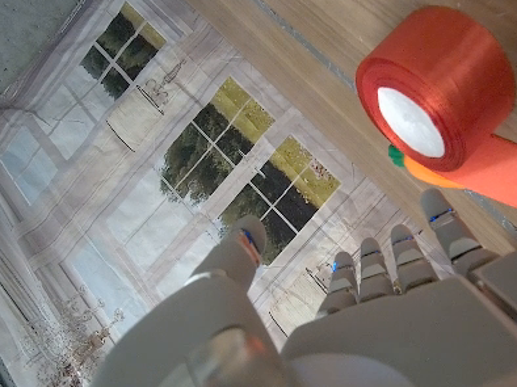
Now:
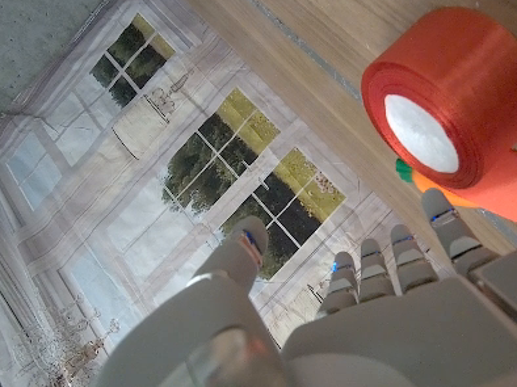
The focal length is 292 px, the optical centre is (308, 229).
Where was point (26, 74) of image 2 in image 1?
[14, 66]
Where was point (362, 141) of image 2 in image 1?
[356, 128]
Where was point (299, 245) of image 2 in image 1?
[297, 231]
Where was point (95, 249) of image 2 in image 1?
[95, 241]
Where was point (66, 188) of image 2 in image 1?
[62, 181]
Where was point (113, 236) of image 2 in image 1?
[113, 228]
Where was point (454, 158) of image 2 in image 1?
[441, 143]
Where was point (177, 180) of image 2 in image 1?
[175, 171]
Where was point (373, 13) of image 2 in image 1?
[365, 9]
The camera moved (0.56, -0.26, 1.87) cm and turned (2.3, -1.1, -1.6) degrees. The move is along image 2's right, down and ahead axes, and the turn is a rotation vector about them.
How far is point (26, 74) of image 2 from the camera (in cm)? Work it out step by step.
Match in image 1: (14, 66)
Lens distortion: small, but non-square pixels can throw off triangulation
Depth by eye ~ 80.7 cm
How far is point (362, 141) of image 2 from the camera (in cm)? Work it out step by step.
Match in image 1: (356, 128)
Lens distortion: small, but non-square pixels can throw off triangulation
Depth by eye ~ 40.0 cm
